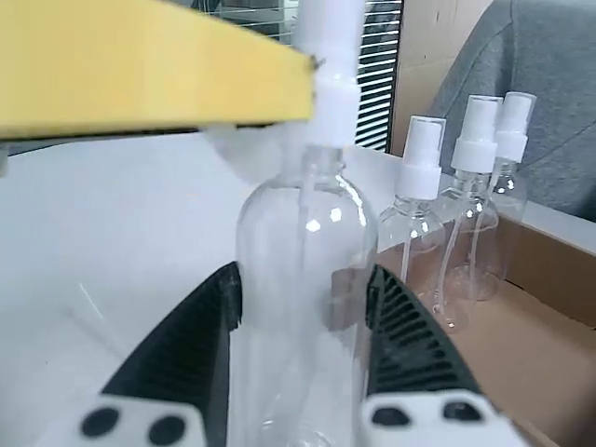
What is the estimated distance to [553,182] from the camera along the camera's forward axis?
455mm

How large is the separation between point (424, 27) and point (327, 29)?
119.3 centimetres

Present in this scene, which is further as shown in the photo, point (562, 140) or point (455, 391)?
point (562, 140)

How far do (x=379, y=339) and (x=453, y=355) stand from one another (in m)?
0.017

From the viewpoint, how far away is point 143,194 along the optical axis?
1.564 feet

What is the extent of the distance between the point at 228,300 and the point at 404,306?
0.050 metres

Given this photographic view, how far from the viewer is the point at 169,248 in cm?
38.9

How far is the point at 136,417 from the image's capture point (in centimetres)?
7.2

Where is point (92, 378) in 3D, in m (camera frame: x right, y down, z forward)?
(-0.132, 0.095, 0.259)

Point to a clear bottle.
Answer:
(303, 261)

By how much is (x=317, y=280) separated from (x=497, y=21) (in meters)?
0.437

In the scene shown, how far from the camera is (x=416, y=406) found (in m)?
0.076

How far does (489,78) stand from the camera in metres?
0.465

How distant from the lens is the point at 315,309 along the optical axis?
0.125m

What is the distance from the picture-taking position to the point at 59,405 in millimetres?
240

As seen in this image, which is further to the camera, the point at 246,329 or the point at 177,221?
the point at 177,221

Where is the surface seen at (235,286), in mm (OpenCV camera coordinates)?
(-22, 19, 129)

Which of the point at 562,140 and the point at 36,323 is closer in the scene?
the point at 36,323
